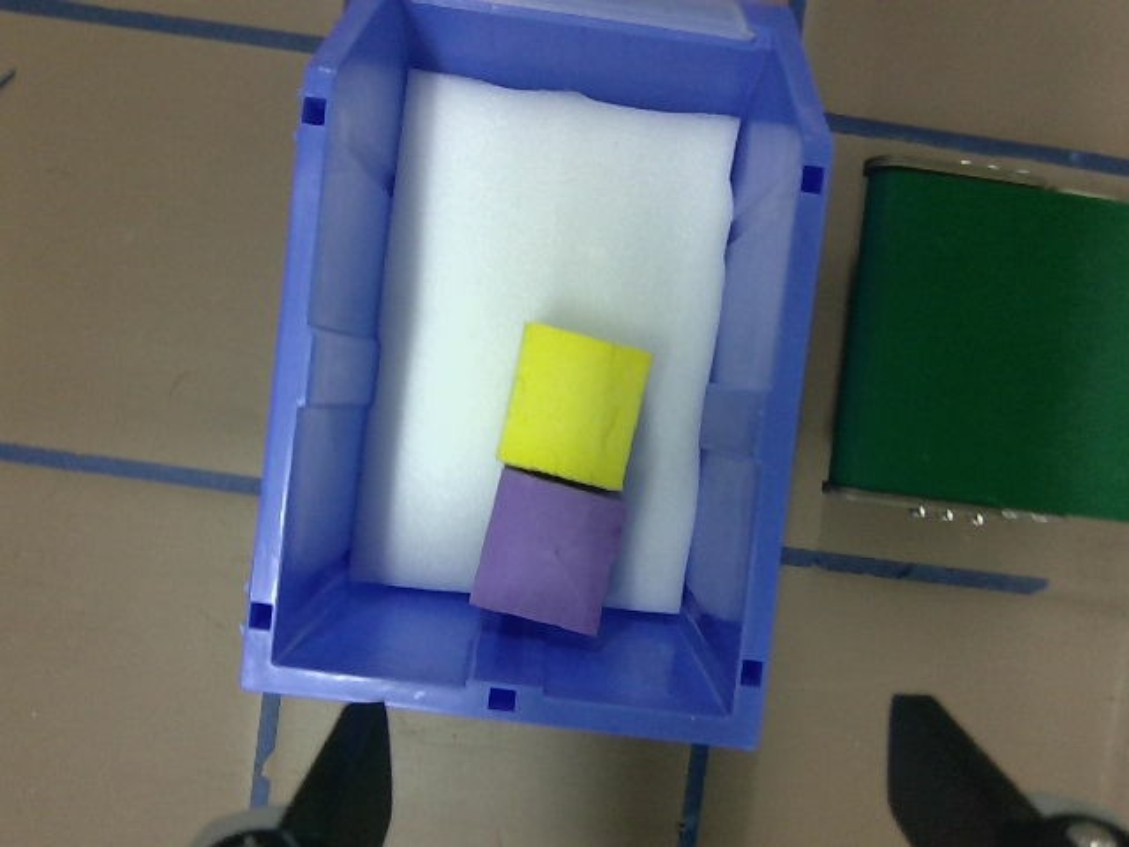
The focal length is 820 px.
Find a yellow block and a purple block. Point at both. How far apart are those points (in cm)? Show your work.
Yellow block: at (577, 387), depth: about 36.4 cm
Purple block: at (551, 547), depth: about 36.3 cm
Offset across the image: about 7.2 cm
Depth offset = 36.4 - 36.3 = 0.1 cm
Distance = sqrt(offset across the image^2 + depth offset^2) = sqrt(7.2^2 + 0.1^2) = 7.2 cm
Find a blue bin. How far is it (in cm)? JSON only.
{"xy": [680, 678], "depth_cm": 35.3}
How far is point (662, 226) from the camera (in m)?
0.418
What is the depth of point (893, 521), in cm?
45.5
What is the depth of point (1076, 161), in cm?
45.1
